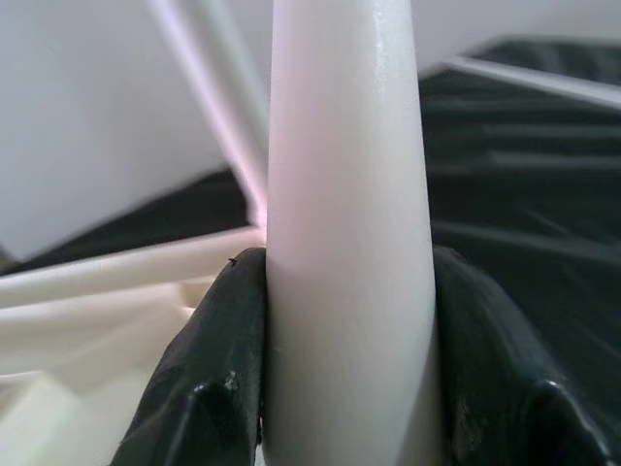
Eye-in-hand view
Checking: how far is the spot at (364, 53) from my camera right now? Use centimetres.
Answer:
7.2 centimetres
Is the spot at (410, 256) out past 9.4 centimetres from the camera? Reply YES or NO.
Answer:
NO
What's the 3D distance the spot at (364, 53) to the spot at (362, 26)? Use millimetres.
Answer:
5 millimetres
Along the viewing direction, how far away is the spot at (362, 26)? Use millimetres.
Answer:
73 millimetres
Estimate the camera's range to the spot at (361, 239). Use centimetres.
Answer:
6.8 centimetres
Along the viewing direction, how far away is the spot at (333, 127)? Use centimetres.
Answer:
7.1 centimetres
